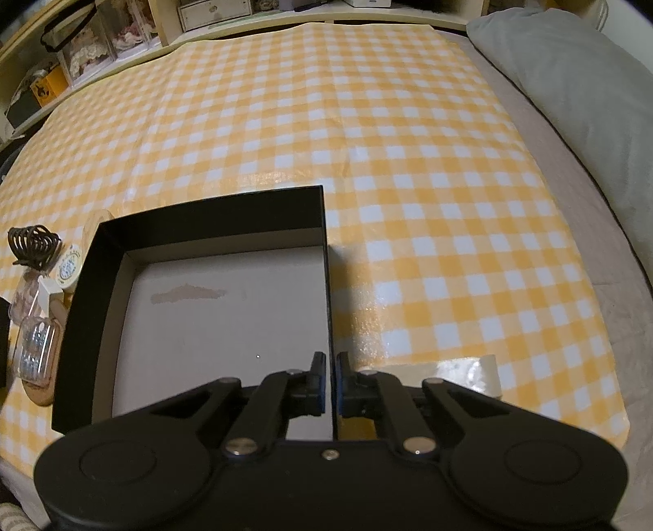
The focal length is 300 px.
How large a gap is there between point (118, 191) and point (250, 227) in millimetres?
229

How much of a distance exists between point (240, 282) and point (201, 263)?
0.145ft

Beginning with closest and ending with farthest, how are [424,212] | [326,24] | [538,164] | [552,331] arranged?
[552,331]
[424,212]
[538,164]
[326,24]

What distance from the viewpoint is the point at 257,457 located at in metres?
0.051

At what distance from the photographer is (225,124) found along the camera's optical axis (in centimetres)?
33.3

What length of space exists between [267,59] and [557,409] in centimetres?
59.2

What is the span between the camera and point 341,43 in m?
0.404

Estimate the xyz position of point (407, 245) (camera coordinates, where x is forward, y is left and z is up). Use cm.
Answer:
(25.0, -6.3, 3.1)

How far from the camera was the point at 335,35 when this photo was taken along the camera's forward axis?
417 mm

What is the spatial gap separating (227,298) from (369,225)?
0.135 metres

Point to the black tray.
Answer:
(326, 266)

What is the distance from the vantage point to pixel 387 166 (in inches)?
11.39

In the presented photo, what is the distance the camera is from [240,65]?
391mm

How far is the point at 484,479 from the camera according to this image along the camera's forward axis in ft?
0.134

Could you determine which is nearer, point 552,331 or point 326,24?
point 552,331

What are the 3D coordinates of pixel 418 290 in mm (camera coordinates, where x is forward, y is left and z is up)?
(231, -67, -6)

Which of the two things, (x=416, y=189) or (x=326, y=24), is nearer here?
(x=416, y=189)

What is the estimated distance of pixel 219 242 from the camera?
23.8cm
